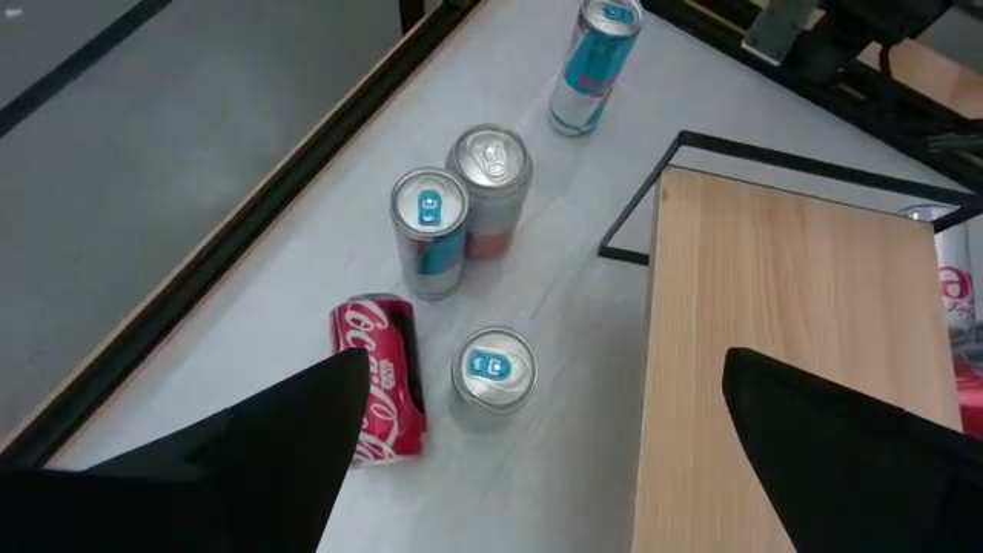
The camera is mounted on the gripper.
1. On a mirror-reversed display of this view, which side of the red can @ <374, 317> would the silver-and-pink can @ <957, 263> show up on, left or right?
left
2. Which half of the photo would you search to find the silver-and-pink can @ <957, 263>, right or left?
right
